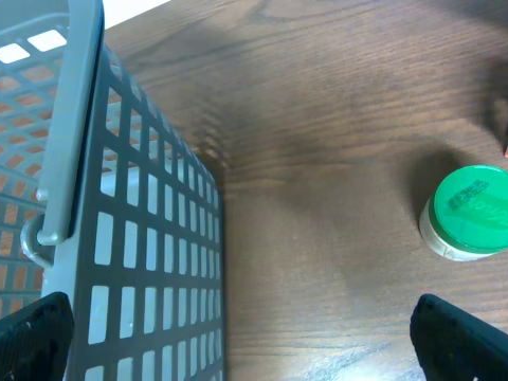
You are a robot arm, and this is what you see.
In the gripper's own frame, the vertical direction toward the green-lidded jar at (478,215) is down.
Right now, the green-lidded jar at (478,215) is 23.3 centimeters from the gripper tips.
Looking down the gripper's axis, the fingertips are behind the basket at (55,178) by 4.8 centimeters.
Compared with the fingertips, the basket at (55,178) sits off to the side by 7.0 centimeters left.
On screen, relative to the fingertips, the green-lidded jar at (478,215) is higher.
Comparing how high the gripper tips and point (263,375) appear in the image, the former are higher.
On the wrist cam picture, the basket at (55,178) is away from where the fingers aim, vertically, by 1.9 centimeters up.
